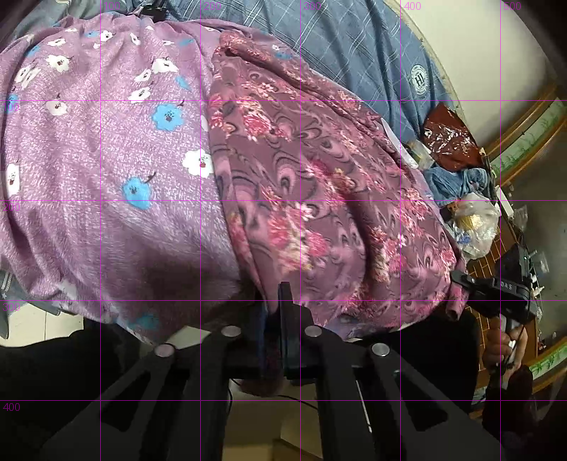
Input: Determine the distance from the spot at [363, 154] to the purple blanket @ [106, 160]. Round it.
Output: ~29 centimetres
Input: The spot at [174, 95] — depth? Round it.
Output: 13 centimetres.
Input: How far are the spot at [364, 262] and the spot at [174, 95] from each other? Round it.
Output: The distance is about 23 centimetres.
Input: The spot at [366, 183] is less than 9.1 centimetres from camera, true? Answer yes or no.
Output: No.
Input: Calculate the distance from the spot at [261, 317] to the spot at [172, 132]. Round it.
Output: About 13 centimetres apart.
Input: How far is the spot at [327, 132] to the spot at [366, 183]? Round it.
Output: About 7 centimetres apart.
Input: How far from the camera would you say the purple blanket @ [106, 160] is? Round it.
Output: I'd say 10 centimetres.
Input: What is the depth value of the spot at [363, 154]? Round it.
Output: Somewhere near 27 centimetres.
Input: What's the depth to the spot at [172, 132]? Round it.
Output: The depth is 12 centimetres.
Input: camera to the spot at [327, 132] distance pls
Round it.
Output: It's about 21 centimetres away.
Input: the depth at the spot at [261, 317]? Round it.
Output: Around 10 centimetres.
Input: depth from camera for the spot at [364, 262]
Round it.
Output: Maybe 21 centimetres.
